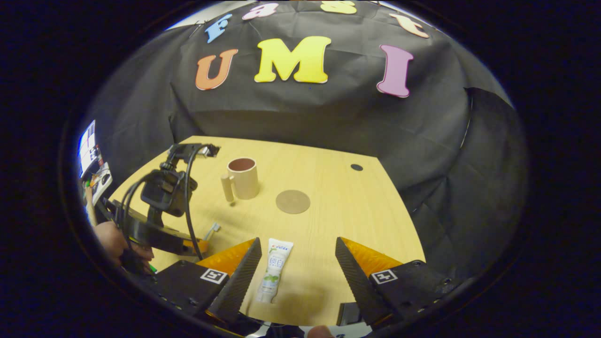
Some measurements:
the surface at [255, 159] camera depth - 56.2 centimetres
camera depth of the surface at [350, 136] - 60.5 centimetres
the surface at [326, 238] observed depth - 30.0 centimetres
